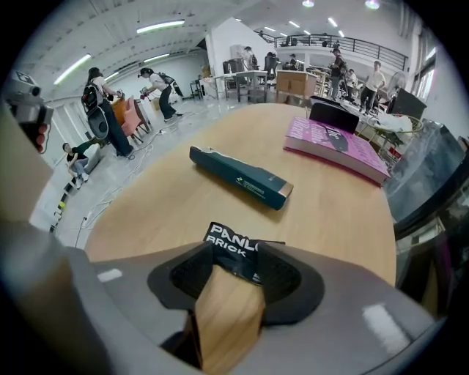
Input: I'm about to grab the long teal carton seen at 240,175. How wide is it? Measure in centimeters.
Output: About 3.3 centimeters, judging by the image.
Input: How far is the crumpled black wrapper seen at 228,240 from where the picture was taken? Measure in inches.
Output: Approximately 4.7 inches.
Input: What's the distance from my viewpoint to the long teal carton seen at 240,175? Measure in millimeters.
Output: The depth is 134 millimeters.
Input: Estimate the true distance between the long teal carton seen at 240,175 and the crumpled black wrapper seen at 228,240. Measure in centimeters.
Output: 7.8 centimeters
